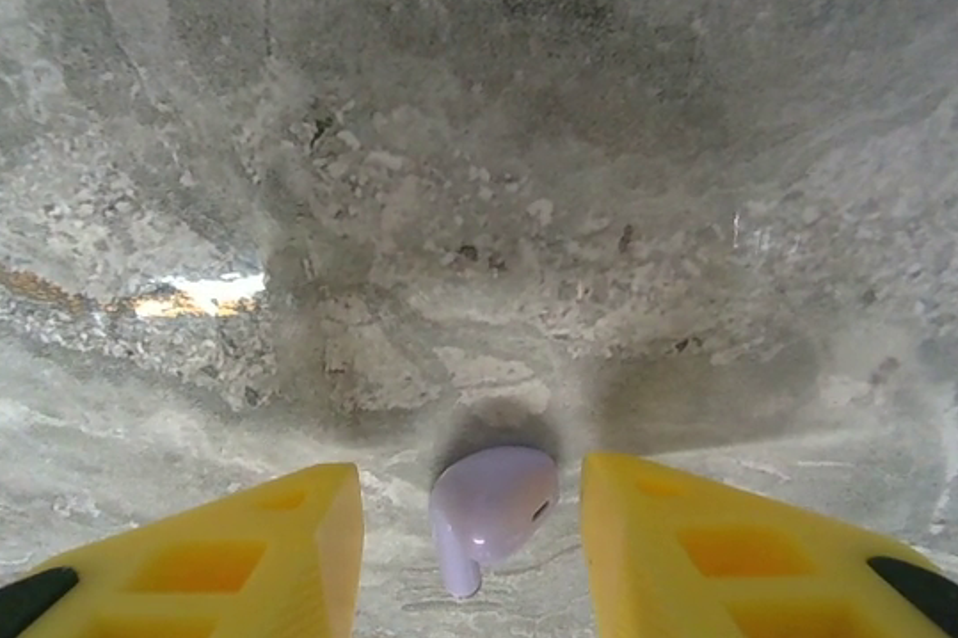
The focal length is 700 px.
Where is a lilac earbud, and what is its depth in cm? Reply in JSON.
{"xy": [493, 496], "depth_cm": 9.0}
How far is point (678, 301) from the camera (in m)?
0.083
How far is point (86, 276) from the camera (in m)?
0.087
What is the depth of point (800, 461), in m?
0.094
